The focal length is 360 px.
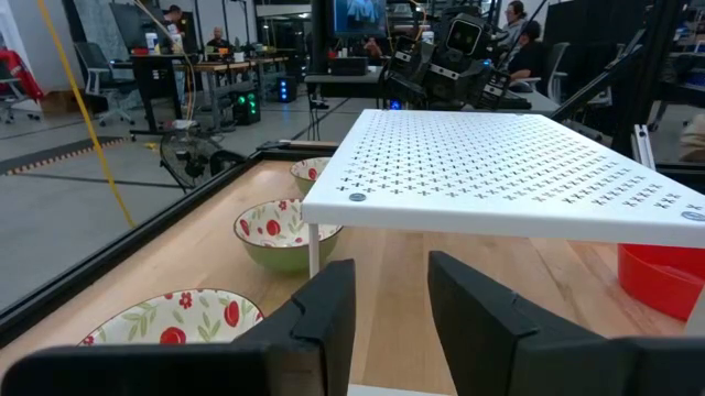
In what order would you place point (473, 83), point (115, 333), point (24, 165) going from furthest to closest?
point (24, 165)
point (473, 83)
point (115, 333)

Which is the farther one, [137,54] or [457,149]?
[137,54]

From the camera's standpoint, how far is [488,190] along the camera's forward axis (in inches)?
8.50

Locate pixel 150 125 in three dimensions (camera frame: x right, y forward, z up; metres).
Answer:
(-2.546, 4.404, 0.945)

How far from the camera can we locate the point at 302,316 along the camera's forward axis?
0.221 ft

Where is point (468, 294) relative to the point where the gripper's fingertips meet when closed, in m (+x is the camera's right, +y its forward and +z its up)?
(0.014, -0.034, -0.001)

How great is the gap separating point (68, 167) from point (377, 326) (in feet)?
13.54

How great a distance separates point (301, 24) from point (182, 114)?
2.24 meters

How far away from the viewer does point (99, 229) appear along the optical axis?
7.482 feet

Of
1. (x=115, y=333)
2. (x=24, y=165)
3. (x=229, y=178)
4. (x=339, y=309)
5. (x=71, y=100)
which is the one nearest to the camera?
(x=339, y=309)

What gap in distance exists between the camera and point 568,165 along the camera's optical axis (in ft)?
0.85

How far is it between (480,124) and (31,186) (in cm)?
384.1

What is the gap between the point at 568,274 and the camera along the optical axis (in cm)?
39.9

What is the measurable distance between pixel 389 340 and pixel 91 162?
4.23 metres

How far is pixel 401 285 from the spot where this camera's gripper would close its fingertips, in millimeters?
285

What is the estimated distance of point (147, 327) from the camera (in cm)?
26.5

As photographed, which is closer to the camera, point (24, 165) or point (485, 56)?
point (485, 56)

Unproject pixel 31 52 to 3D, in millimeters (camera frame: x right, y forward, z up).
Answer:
(-4592, 5014, 2125)

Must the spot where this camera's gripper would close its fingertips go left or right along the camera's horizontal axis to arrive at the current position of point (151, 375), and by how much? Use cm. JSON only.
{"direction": "left", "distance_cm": 3.1}

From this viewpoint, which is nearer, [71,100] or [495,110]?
[495,110]

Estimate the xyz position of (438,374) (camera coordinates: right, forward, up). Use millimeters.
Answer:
(66, 279, -136)

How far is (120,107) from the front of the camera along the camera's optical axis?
16.474 feet

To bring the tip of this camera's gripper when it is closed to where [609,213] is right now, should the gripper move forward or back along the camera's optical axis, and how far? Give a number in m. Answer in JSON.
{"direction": "forward", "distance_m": 0.077}

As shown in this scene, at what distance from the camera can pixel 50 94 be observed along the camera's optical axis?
5211 millimetres

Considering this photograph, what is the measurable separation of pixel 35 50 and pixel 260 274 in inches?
268.76

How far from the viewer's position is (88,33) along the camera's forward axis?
16.248 feet

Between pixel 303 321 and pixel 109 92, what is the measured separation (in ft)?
20.67
